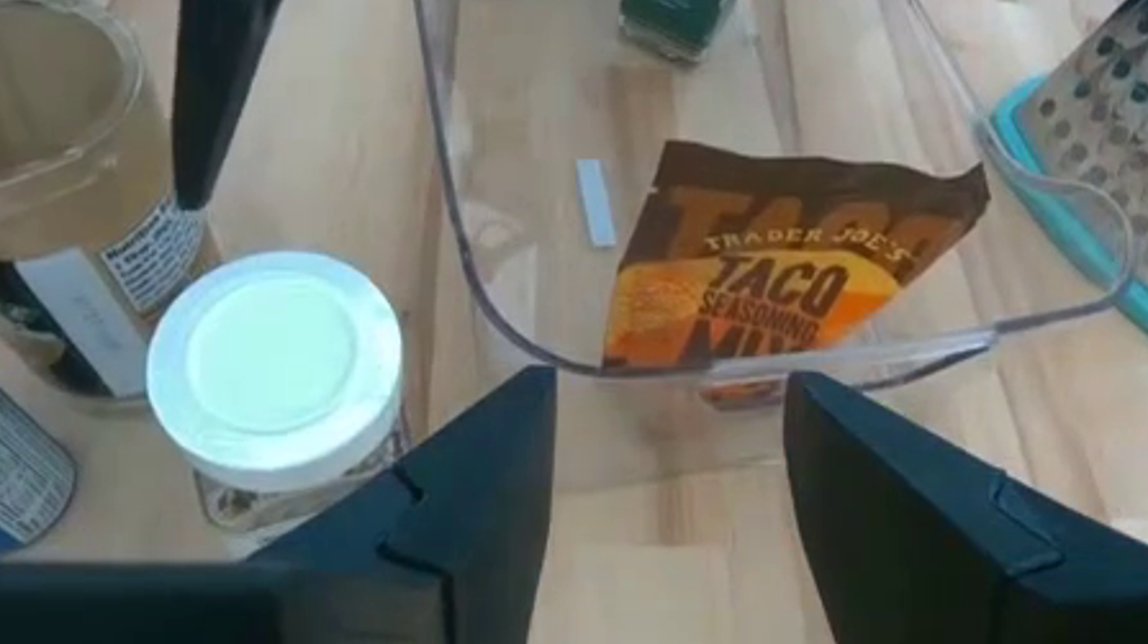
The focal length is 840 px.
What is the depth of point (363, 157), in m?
0.312
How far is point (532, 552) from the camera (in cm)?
8.6
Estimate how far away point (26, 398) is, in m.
0.244
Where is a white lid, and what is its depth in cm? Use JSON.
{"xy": [276, 339], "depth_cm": 15.4}
